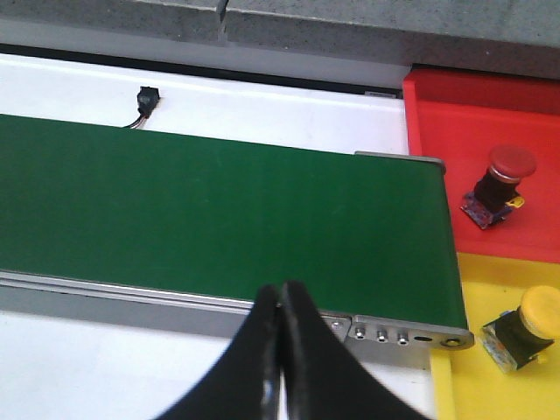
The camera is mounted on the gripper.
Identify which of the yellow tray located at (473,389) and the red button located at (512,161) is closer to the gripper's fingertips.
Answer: the yellow tray
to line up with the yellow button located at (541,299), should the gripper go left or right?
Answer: right
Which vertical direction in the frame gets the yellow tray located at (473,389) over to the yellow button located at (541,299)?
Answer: up
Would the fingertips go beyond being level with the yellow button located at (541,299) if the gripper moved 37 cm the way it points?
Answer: yep
